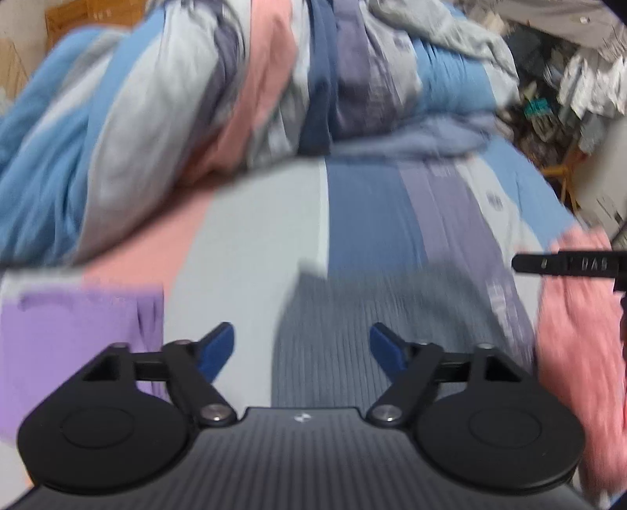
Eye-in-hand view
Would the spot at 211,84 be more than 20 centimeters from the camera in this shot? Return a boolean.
true
